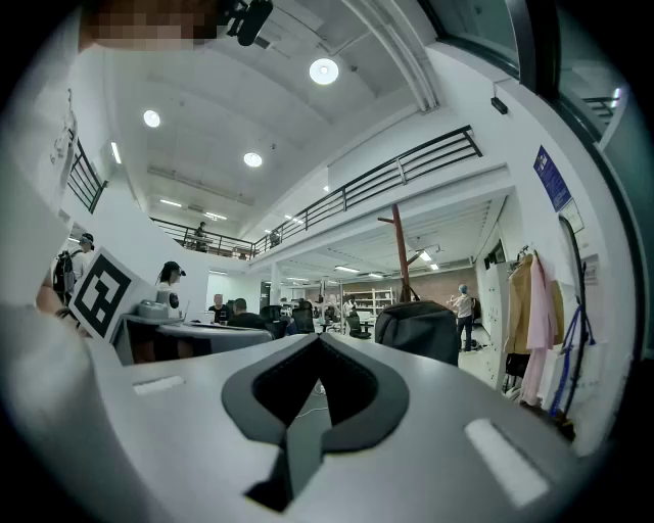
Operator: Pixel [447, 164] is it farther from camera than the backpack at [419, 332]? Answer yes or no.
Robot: yes
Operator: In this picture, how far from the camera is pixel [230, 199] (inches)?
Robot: 221.4 inches
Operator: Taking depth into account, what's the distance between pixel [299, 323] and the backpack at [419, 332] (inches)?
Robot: 100.8 inches
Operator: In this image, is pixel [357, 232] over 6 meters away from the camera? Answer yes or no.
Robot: no
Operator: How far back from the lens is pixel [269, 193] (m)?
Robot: 5.704 meters
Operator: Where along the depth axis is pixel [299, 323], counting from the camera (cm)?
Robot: 269.0 centimeters
